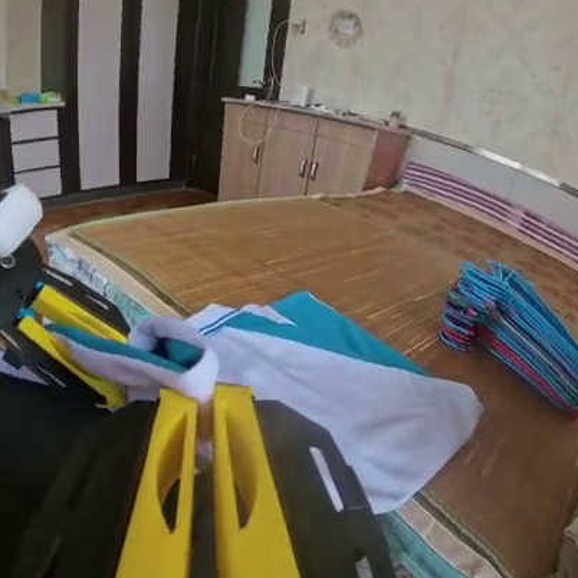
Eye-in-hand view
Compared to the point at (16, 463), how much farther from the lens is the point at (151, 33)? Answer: 2.82 m.
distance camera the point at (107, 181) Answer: 3.38 m.
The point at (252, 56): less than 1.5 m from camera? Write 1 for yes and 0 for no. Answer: 0
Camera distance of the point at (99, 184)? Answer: 3.33 m.
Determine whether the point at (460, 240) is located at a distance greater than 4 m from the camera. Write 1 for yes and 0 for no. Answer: 0
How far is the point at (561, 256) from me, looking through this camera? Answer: 1.99 m.
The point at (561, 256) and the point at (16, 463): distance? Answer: 2.45 m.
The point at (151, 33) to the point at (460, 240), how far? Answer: 3.05 m.
